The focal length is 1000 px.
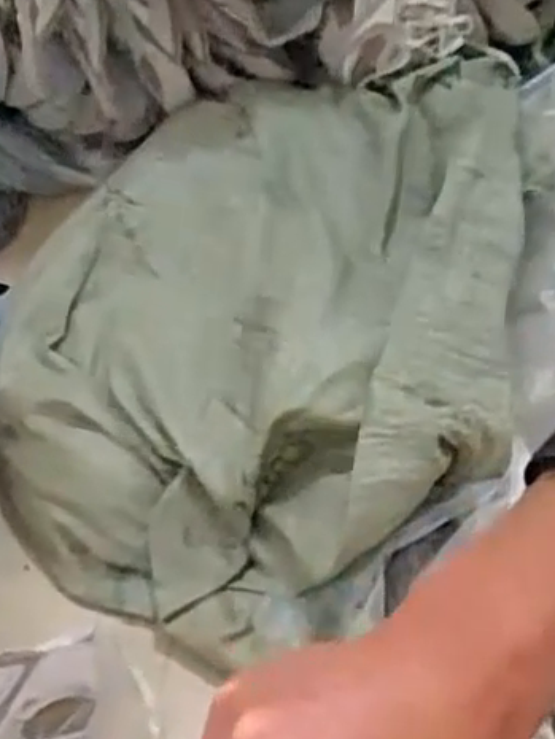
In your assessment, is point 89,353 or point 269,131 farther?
point 269,131

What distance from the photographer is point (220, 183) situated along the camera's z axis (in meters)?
0.982

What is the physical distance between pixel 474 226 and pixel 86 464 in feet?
1.307

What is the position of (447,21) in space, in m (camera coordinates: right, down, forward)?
(0.192, -0.395, 1.120)

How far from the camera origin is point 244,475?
0.787 m

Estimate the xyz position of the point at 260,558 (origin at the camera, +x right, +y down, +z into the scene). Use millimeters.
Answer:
(-14, 147, 789)

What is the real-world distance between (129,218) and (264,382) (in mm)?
264

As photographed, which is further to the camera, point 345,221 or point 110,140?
point 110,140

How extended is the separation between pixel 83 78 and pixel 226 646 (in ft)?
2.213

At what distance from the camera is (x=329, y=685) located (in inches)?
10.93

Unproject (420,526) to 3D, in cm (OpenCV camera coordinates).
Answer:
(10.8, 11.8, 76.1)

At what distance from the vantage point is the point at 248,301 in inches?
35.14

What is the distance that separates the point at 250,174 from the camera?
3.206 feet

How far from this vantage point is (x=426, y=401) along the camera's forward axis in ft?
2.623

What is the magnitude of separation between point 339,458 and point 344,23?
0.539m

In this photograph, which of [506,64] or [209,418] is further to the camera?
[506,64]

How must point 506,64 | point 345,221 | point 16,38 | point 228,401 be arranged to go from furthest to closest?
point 506,64, point 16,38, point 345,221, point 228,401

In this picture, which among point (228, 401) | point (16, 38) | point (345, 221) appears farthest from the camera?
point (16, 38)

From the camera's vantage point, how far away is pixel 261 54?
111.5cm

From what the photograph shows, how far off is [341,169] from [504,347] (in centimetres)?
28.8

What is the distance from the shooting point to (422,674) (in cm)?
28.0

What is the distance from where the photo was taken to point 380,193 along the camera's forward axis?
3.306 ft

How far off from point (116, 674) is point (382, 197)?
520 millimetres
